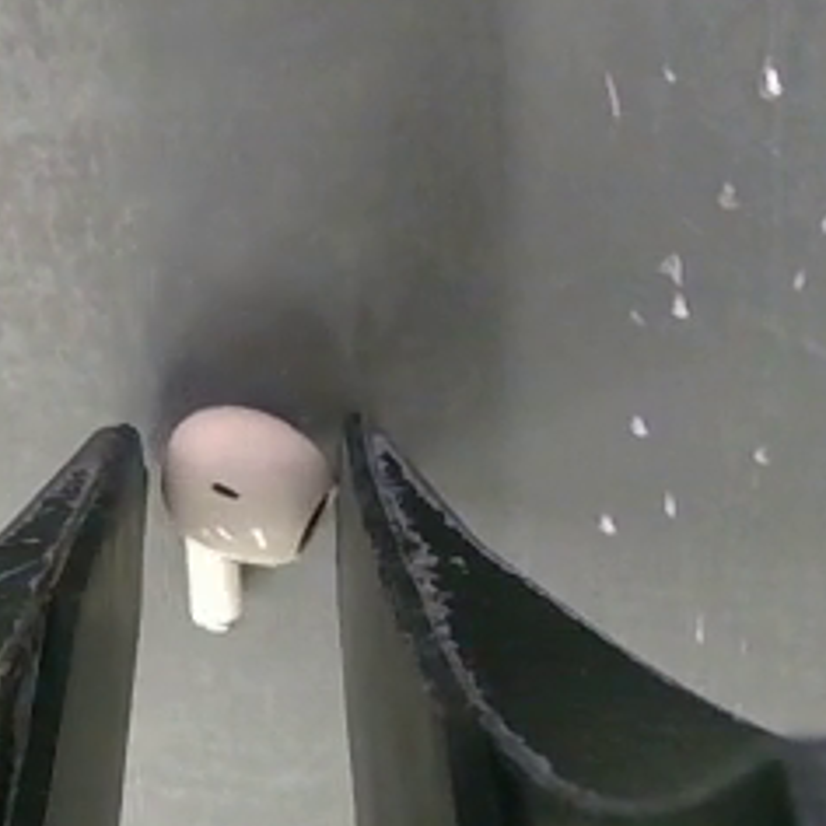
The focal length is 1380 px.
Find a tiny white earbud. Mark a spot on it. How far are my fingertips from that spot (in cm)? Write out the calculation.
Where the fingertips would meet: pixel (241, 453), depth: about 14.9 cm
Tiny white earbud: pixel (243, 481), depth: about 15.2 cm
Ahead = object depth - fingertip depth = 15.2 - 14.9 = 0.3 cm
Right of the fingertips: about 0.0 cm
Down from the fingertips: about 0.3 cm
Distance = sqrt(ahead^2 + right^2 + down^2) = sqrt(0.3^2 + 0.0^2 + 0.3^2) = 0.4 cm
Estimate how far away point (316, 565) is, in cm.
15.8
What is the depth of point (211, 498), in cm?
15.3
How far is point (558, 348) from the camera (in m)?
0.14
